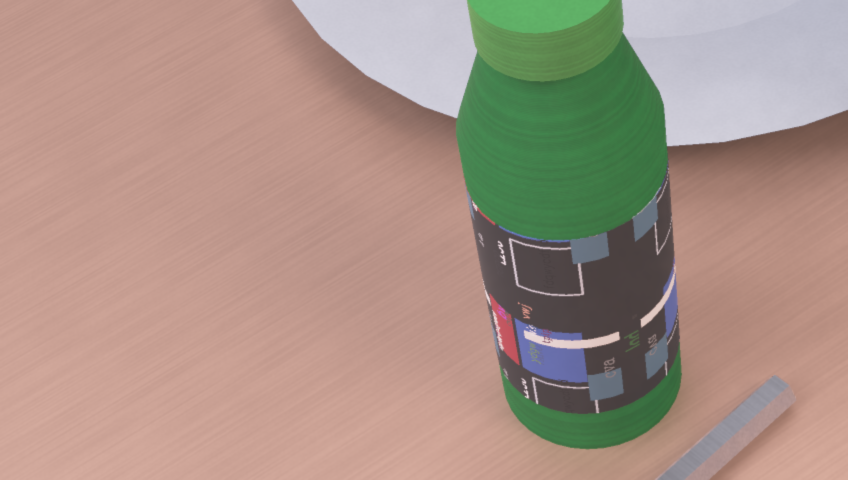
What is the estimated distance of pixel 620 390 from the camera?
0.445m

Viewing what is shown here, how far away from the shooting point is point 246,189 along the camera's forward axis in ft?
1.741

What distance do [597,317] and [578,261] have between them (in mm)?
20

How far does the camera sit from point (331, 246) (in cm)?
51.3

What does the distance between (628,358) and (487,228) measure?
0.050 meters

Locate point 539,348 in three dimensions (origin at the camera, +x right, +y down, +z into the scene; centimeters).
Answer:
(2.6, 2.4, 43.5)

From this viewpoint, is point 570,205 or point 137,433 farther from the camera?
point 137,433

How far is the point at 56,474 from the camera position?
479 millimetres

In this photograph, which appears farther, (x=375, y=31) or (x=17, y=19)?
(x=17, y=19)

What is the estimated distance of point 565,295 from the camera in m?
0.416

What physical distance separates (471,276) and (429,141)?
5.0 cm

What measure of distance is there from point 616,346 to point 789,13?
0.484 feet

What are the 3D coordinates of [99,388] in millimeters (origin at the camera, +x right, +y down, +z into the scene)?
(-82, 38, 494)

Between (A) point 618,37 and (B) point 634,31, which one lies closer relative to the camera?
(A) point 618,37

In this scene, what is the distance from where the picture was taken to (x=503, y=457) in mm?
464

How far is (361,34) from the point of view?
54.3 cm

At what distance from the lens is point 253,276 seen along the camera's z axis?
51.1 centimetres
